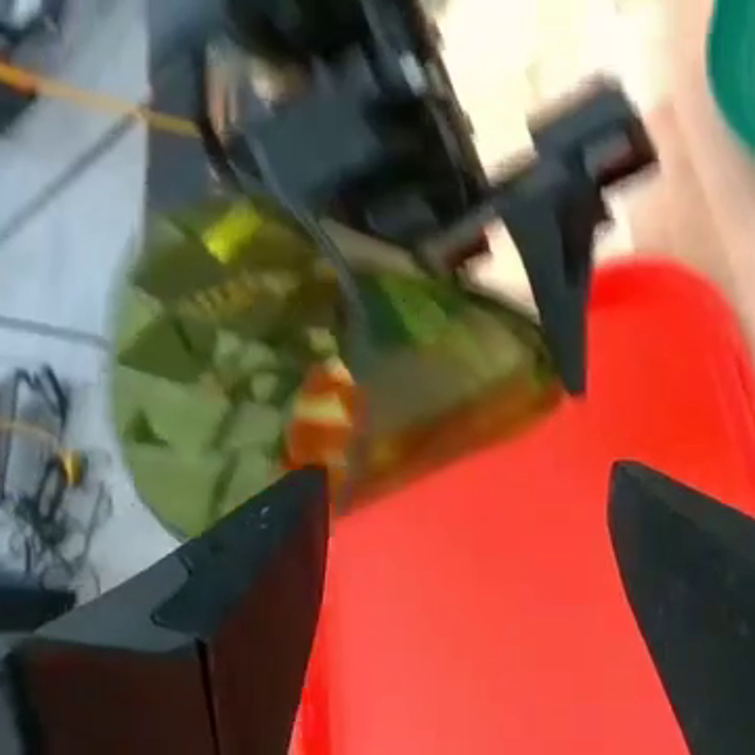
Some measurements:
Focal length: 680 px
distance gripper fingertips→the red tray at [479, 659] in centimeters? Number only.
36

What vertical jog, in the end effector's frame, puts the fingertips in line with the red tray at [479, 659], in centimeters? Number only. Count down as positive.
26

